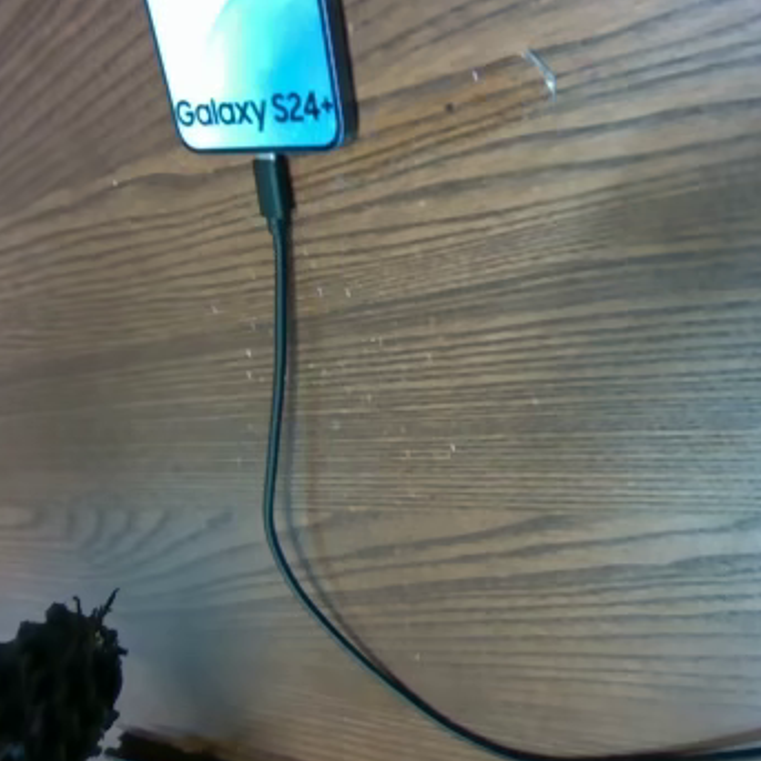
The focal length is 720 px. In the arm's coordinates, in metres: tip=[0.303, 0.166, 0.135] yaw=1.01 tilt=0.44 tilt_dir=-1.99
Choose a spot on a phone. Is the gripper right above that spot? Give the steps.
Phone: pixel (251, 49)
Where the gripper would land: (690, 301)
Offset right in the picture ≈ -0.146 m
Offset up in the picture ≈ 0.064 m
Picture right, in the arm's axes = (cos(yaw), sin(yaw)) = (cos(1.01), sin(1.01)) = (0.532, 0.847)
Picture up, in the arm's axes = (-sin(yaw), cos(yaw)) = (-0.847, 0.532)
Move = offset right · picture right + offset up · picture up = -0.146 · (0.532, 0.847) + 0.064 · (-0.847, 0.532) = (-0.132, -0.090) m
Goal = tip + move = (0.303, 0.166) + (-0.132, -0.090) = (0.171, 0.076) m
Length of the move = √((-0.132)² + (-0.090)²) = 0.160 m
Lined up (within 0.02 m)? 0.160 ≥ 0.02, so no
